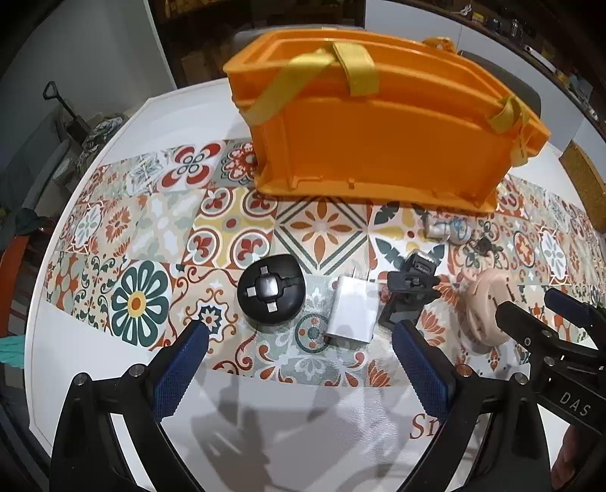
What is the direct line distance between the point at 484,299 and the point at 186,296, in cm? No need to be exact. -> 26 centimeters
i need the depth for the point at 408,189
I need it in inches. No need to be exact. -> 9 inches
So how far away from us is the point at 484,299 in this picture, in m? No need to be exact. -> 0.15 meters
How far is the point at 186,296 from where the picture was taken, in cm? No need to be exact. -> 20 centimeters
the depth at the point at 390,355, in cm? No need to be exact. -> 17 centimeters
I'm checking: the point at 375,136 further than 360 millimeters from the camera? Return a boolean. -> false
